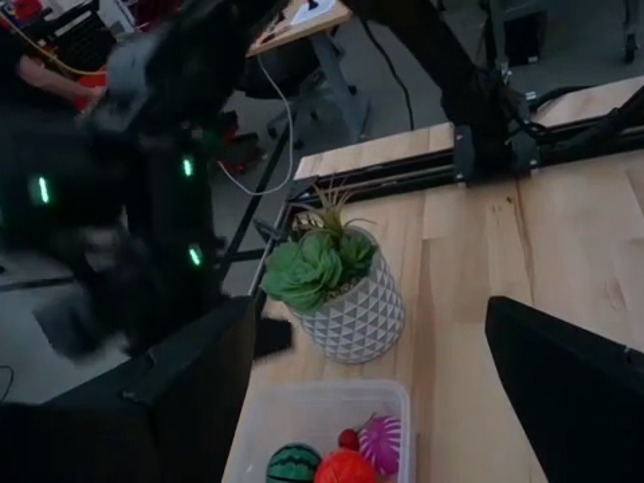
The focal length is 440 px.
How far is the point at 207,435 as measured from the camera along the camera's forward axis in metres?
0.08

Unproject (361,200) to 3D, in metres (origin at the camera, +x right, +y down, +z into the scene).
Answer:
(0.072, -0.074, 0.789)

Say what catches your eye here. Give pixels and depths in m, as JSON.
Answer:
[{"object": "green striped ball", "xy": [294, 462], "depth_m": 0.428}]

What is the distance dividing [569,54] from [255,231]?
6.715ft

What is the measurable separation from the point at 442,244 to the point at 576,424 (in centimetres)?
58.0

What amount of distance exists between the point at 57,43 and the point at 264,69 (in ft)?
4.20

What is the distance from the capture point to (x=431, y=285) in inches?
23.34

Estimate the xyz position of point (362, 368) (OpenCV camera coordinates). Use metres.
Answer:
(0.052, 0.161, 0.547)

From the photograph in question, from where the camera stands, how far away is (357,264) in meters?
0.48

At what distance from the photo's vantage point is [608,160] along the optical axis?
621mm

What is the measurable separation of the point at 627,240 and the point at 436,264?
0.23m

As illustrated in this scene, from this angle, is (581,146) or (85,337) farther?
(581,146)

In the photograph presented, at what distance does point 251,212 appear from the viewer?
259.9cm

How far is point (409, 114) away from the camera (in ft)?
8.51

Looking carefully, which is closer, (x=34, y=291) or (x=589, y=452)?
(x=589, y=452)

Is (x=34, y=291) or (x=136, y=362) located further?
(x=34, y=291)

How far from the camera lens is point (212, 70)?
0.27m

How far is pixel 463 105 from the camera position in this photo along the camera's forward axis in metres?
0.59
